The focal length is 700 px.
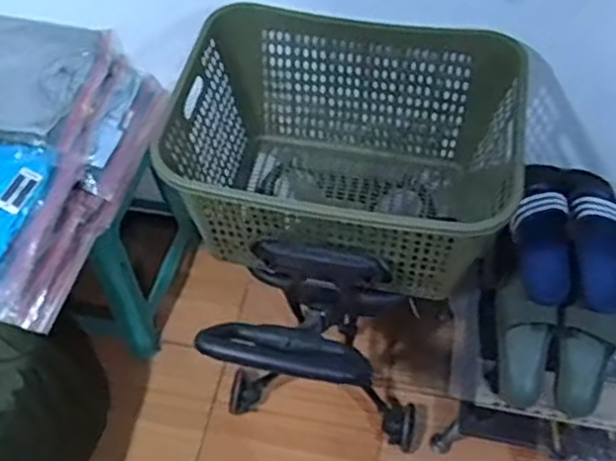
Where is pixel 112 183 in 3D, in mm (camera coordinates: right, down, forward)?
(-372, -90, 1324)

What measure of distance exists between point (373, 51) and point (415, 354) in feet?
2.695

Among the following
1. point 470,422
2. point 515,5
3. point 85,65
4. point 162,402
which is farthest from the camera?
point 162,402

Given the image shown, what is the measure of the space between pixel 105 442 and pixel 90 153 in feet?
2.252

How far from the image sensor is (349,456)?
5.249 ft

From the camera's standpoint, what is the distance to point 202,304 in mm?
1825

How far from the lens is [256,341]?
89.7cm

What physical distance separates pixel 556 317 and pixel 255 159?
623 millimetres

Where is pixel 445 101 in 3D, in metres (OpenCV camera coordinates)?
(0.257, -0.243, 1.315)

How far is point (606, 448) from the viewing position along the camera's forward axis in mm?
1433

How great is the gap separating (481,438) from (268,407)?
1.563ft

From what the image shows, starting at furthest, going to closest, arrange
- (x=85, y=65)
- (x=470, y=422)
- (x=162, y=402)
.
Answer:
(x=162, y=402) > (x=470, y=422) > (x=85, y=65)

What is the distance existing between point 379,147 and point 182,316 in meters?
0.719

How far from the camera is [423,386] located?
66.26 inches

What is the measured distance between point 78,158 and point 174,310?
25.59 inches

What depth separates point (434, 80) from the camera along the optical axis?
1282 mm

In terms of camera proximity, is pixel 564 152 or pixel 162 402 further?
pixel 162 402

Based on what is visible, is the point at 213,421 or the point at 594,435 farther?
the point at 213,421

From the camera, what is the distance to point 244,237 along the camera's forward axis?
1.136 m

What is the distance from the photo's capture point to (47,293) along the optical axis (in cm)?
123.8

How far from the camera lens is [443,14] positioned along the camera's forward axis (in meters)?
1.202

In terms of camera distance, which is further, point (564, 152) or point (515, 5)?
point (564, 152)

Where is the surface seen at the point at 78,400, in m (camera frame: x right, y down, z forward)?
(-0.412, 0.304, 1.267)
